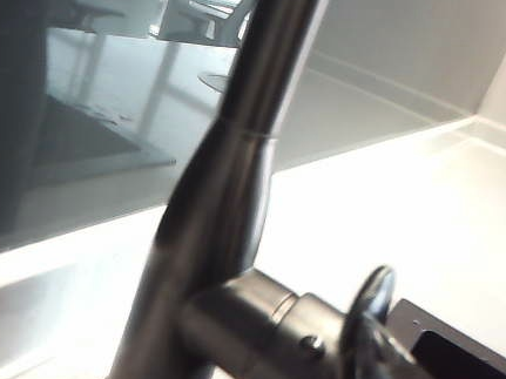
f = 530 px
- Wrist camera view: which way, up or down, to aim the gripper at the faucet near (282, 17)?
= up
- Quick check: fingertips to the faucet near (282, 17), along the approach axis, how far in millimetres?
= 109
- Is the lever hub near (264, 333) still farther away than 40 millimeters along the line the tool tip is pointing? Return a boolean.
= true
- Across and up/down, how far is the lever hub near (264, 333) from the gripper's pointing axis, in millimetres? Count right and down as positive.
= [31, 72]
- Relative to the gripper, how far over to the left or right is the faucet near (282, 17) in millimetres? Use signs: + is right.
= 37
